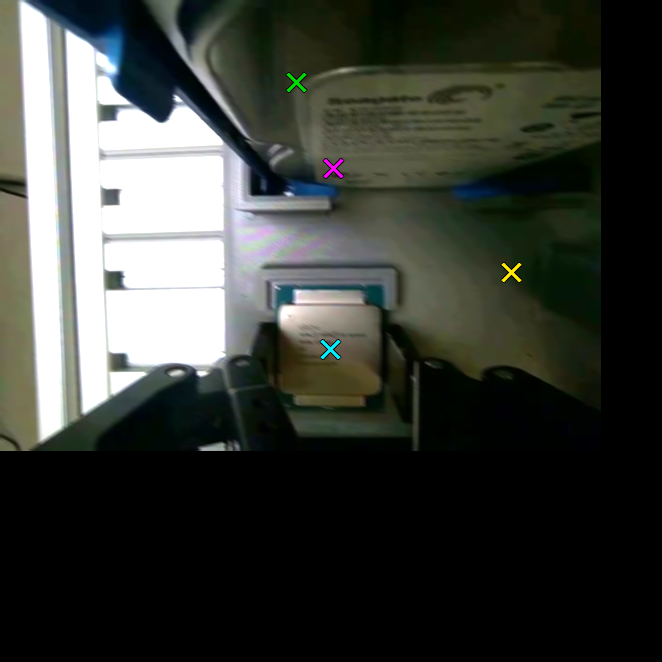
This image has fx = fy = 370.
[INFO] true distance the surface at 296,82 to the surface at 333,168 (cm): 6.0
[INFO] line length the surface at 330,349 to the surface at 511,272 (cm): 8.7
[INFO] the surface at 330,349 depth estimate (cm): 15.0
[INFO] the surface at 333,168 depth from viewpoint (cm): 10.5
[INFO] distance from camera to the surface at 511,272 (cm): 16.2
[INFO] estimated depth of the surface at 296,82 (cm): 4.6
